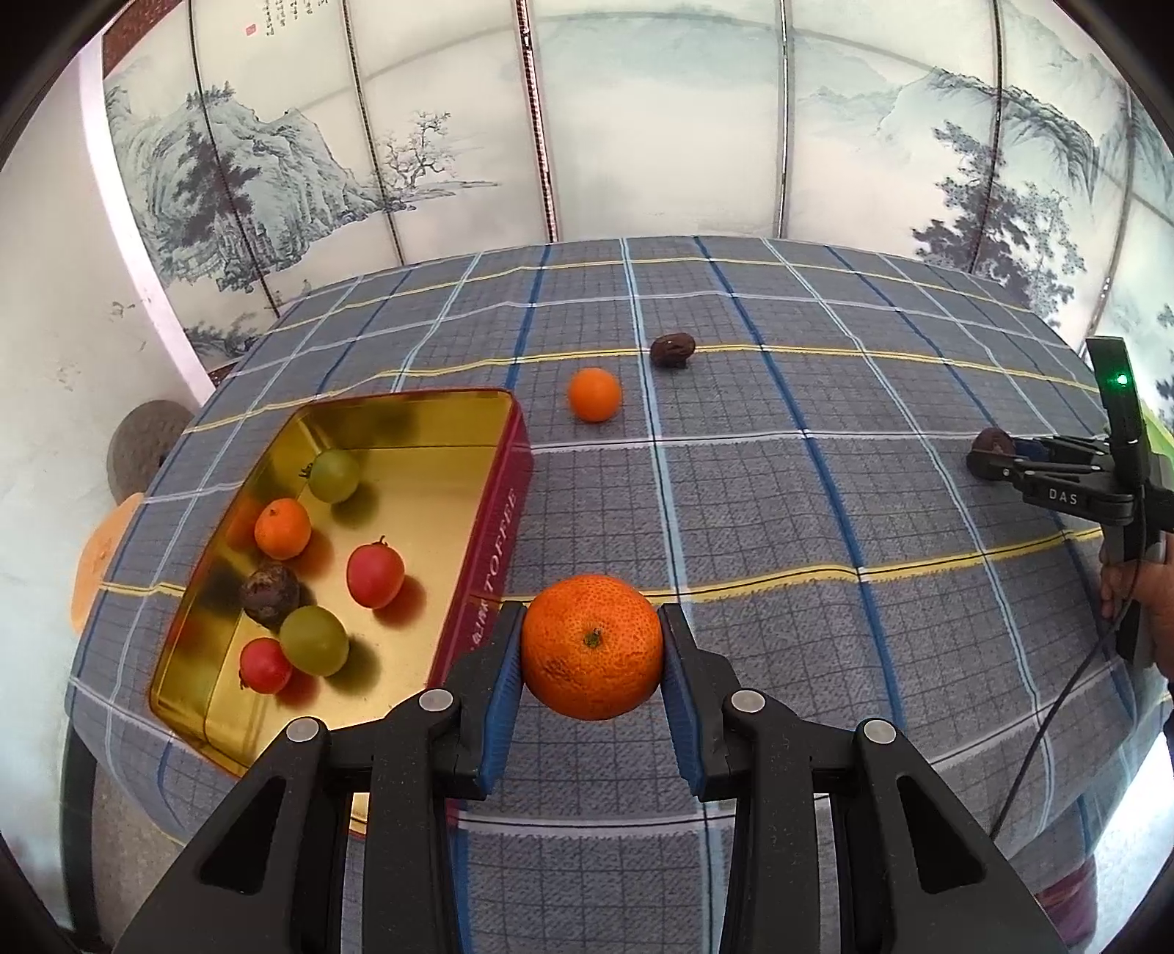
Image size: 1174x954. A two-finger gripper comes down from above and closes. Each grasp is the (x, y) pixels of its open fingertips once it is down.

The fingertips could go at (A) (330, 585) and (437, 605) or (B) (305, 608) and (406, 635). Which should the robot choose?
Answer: A

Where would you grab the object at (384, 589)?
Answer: [[341, 576], [435, 590]]

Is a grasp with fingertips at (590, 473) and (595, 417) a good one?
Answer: No

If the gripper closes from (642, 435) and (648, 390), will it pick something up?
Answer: No

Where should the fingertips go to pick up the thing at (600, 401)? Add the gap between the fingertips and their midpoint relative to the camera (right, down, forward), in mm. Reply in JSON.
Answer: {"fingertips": [[543, 404], [648, 420]], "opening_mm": 74, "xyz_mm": [4, -57, 297]}

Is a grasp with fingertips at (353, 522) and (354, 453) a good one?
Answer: No

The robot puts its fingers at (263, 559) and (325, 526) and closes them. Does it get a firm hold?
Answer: No

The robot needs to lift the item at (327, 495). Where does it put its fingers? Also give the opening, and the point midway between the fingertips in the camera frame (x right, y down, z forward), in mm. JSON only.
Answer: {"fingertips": [[309, 510], [373, 465]], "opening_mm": 56, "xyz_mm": [-168, -6, 273]}

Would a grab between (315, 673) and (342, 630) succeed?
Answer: No

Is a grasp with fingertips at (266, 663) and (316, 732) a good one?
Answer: No

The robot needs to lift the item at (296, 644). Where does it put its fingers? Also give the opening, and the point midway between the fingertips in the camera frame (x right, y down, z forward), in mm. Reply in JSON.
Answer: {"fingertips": [[302, 695], [356, 608]], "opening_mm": 57, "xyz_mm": [-134, 80, 196]}

